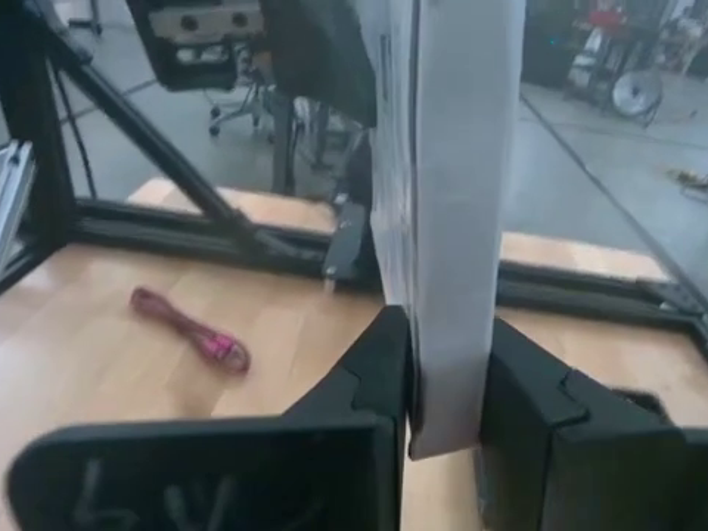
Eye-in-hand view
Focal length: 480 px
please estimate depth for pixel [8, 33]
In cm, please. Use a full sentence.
The camera is separated from pixel [8, 33] by 44.3 centimetres.
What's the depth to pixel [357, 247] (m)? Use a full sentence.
Relative to the camera, pixel [357, 247] sits at a depth of 0.547 metres.
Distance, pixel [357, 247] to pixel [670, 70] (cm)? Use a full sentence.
The 3D distance between pixel [357, 247] and pixel [670, 70] comes to 518.2 centimetres.
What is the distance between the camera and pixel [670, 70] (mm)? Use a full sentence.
The camera is separated from pixel [670, 70] by 4304 millimetres.
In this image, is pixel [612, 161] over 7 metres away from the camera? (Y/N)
N
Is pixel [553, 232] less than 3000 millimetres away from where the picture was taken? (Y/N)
Y
